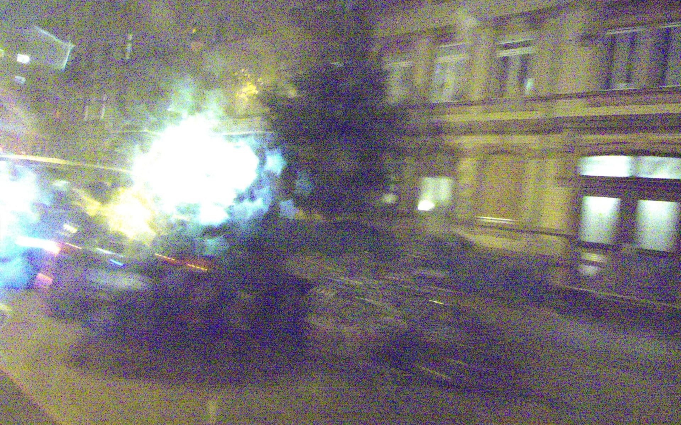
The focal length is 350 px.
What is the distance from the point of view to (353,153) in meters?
9.19

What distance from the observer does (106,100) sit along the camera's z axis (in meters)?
23.0

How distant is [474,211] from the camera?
1078 cm

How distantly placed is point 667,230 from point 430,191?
6142mm

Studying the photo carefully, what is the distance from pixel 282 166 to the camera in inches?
427

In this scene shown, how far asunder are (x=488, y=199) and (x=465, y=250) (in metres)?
2.72

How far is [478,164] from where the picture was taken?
1082cm

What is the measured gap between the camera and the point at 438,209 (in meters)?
11.7

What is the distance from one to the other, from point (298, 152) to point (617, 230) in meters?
8.60

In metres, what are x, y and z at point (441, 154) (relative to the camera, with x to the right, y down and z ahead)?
(3.32, -2.19, 11.69)

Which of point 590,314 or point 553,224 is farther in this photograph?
point 553,224

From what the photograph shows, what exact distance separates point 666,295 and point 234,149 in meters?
16.1

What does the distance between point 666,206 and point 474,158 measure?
4.79 m

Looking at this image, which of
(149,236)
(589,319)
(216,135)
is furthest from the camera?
(216,135)

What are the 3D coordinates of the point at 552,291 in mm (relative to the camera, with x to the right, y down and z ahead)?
(4511, 1441, 7503)

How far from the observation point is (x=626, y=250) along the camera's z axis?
29.6ft

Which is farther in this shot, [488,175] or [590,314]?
[488,175]

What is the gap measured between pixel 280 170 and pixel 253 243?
6.69 meters

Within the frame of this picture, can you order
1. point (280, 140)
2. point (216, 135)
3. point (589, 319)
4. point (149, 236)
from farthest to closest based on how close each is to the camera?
point (216, 135), point (280, 140), point (589, 319), point (149, 236)

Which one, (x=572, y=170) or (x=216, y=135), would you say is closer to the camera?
(x=572, y=170)

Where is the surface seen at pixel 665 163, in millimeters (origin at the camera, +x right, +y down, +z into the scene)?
(10403, -1812, 11267)

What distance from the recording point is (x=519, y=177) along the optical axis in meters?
10.4

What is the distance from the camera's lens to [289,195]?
10.0 metres
